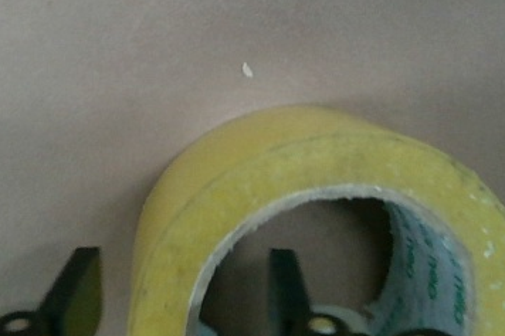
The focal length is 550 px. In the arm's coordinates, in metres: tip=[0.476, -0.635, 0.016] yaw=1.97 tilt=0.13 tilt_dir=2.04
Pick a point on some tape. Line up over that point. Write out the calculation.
Tape: pixel (326, 178)
Going straight down, the gripper lands at: (183, 299)
Error right in the picture ~ 0.037 m
Error up in the picture ~ 0.041 m
Picture right, in the arm's axes = (cos(yaw), sin(yaw)) = (cos(1.97), sin(1.97)) = (-0.389, 0.921)
Picture up, in the arm's axes = (-sin(yaw), cos(yaw)) = (-0.921, -0.389)
Move = error right * picture right + error up * picture up = 0.037 * (-0.389, 0.921) + 0.041 * (-0.921, -0.389) = (-0.052, 0.018) m
Target = tip + move = (0.476, -0.635) + (-0.052, 0.018) = (0.424, -0.617) m
Distance to move = sqrt((-0.052)**2 + 0.018**2) = 0.055 m
Already lined up (within 0.02 m)? 0.055 >= 0.02, so no
